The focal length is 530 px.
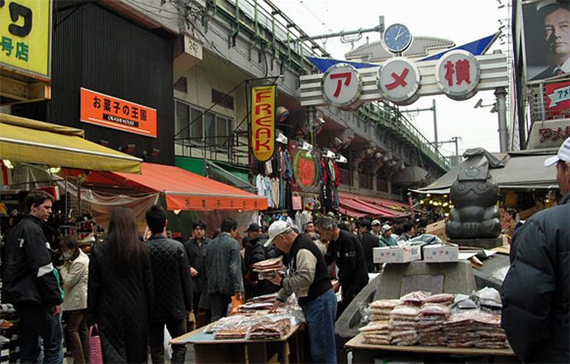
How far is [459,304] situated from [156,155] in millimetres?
10159

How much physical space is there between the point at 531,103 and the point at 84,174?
12.8 meters

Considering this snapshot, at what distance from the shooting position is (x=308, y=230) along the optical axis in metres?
13.2

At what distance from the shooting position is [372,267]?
10711 mm

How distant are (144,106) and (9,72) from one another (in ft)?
15.5

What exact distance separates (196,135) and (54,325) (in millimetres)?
11636

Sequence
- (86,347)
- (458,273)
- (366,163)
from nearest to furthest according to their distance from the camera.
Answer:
(458,273) → (86,347) → (366,163)

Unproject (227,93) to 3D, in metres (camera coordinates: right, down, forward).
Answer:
(-2.02, -3.13, 18.70)

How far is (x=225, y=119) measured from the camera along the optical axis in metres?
18.7

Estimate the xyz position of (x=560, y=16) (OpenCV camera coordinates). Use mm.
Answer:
(9311, -5570, 17953)

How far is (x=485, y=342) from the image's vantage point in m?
4.35

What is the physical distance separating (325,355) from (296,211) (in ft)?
42.9

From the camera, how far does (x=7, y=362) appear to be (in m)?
6.39

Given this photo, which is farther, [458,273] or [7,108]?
[7,108]

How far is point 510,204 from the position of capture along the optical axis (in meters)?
17.1

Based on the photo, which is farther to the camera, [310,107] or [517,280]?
[310,107]

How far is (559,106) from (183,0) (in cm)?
1102

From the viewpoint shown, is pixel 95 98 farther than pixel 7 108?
Yes

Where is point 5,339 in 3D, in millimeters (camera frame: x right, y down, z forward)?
(-3218, 1811, 6113)

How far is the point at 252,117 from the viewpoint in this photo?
51.7 ft

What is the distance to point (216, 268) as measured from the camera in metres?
8.29

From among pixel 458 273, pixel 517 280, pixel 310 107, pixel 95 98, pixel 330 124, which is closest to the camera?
pixel 517 280

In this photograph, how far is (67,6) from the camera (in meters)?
10.2
